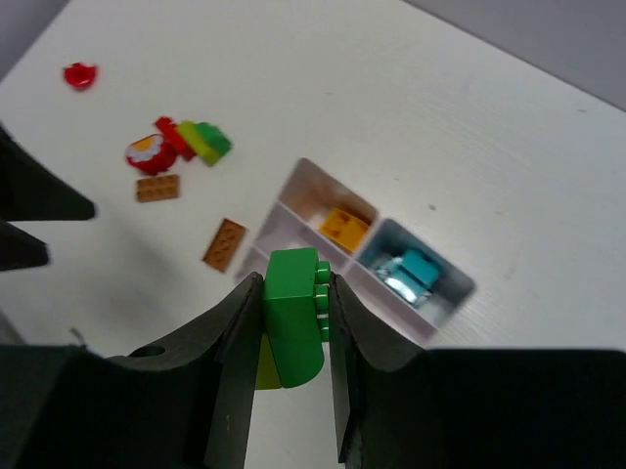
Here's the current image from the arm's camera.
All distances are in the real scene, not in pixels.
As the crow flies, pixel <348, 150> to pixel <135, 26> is 425 millimeters.
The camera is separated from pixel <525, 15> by 416 millimeters.
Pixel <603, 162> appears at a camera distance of 425 millimeters.
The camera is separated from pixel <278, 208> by 386 millimeters.
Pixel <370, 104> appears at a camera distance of 499 millimeters.
